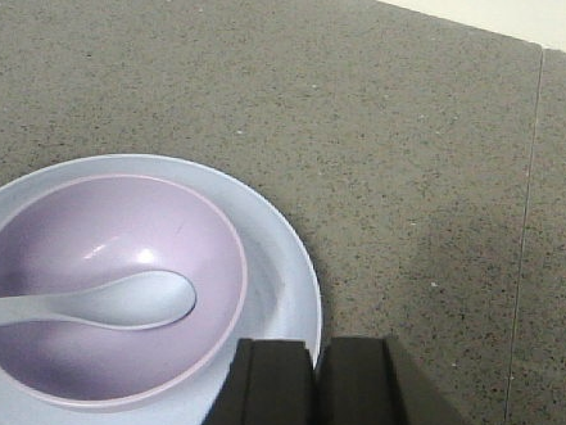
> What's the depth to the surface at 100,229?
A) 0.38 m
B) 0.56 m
A
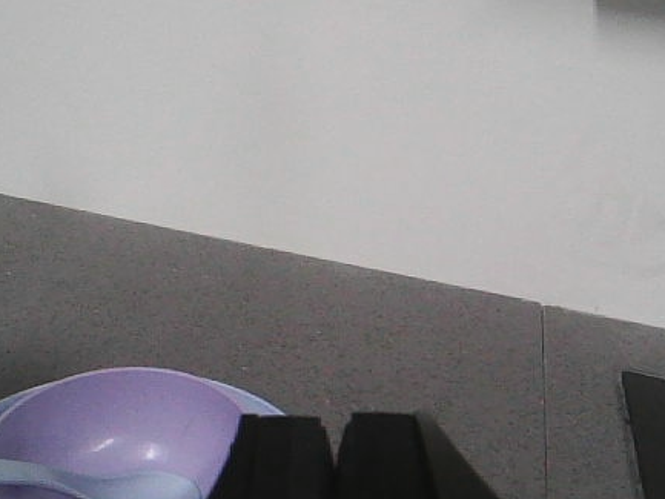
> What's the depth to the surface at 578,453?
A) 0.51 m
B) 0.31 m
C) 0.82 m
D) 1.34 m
A
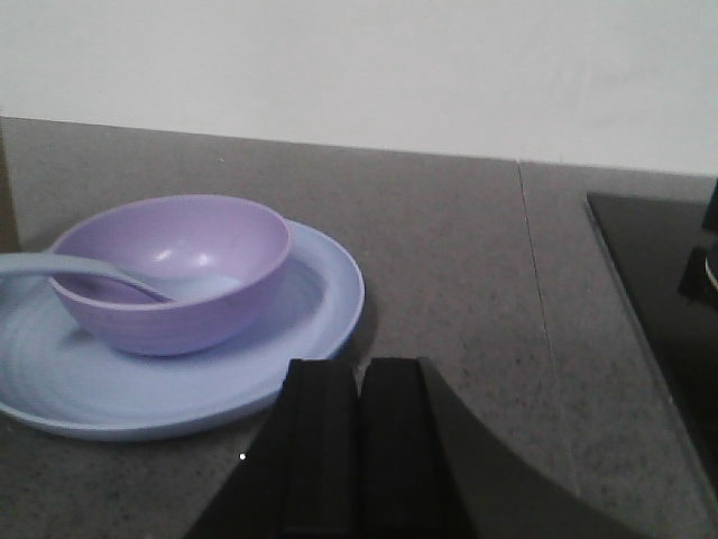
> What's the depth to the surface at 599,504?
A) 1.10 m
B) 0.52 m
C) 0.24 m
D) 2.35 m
C
